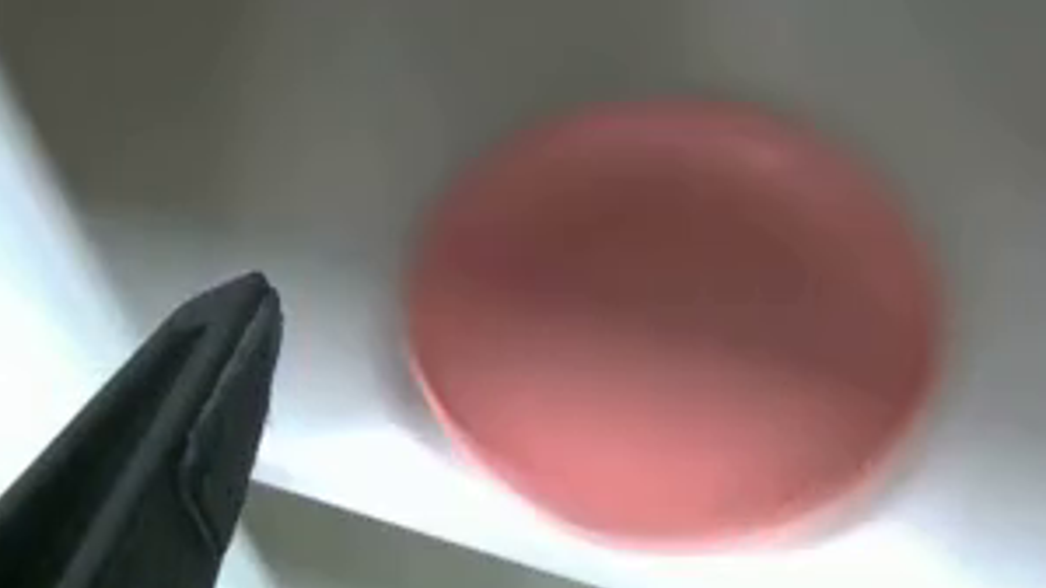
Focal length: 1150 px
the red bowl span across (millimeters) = 160
